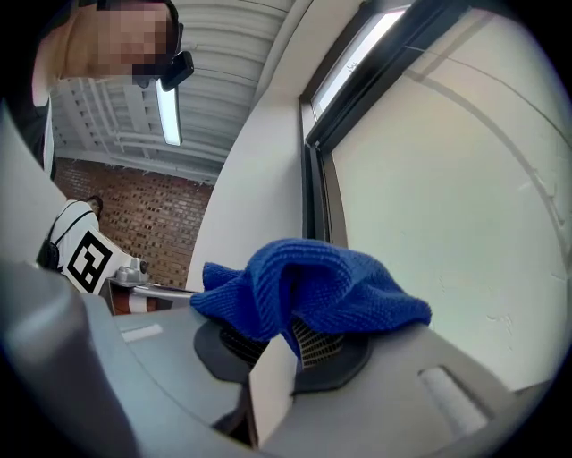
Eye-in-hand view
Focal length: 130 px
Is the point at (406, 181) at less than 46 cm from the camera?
yes

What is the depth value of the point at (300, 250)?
I'd say 6.4 cm.

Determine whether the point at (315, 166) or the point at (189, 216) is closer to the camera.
I'd say the point at (315, 166).

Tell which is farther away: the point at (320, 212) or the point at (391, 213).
I think the point at (320, 212).

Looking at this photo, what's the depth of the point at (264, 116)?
Roughly 58.4 cm from the viewpoint.

